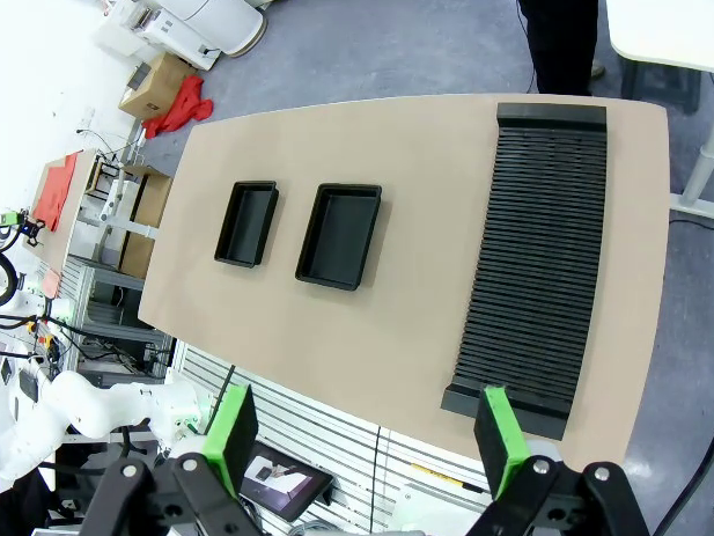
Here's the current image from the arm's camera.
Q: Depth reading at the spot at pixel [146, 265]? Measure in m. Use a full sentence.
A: The spot at pixel [146, 265] is at a depth of 2.09 metres.
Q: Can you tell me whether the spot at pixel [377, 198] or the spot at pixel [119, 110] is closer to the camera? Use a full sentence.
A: Comparing how far the spot at pixel [377, 198] and the spot at pixel [119, 110] are from the camera, the nearer is the spot at pixel [377, 198].
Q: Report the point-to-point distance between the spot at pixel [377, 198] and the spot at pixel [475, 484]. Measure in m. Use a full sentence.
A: The distance from the spot at pixel [377, 198] to the spot at pixel [475, 484] is 0.55 metres.
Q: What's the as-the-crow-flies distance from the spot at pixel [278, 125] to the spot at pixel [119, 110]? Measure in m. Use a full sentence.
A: The distance from the spot at pixel [278, 125] to the spot at pixel [119, 110] is 3.05 metres.
